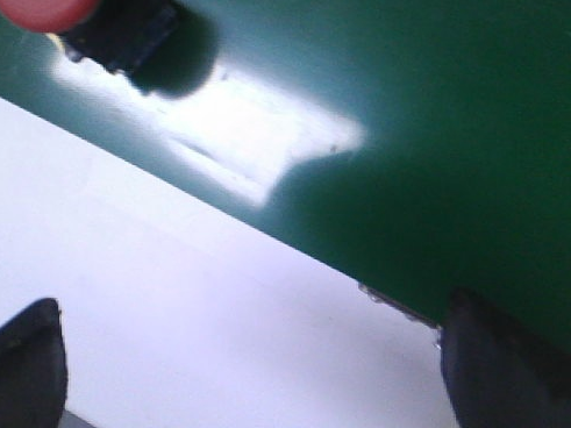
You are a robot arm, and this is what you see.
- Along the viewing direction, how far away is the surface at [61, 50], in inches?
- 9.5 in
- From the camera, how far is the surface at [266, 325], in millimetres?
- 313 mm
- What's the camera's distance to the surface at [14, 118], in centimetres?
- 31.9 cm
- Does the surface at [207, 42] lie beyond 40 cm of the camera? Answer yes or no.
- no
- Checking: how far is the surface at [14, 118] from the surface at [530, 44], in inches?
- 10.5 in
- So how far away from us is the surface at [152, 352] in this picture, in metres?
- 0.320 m
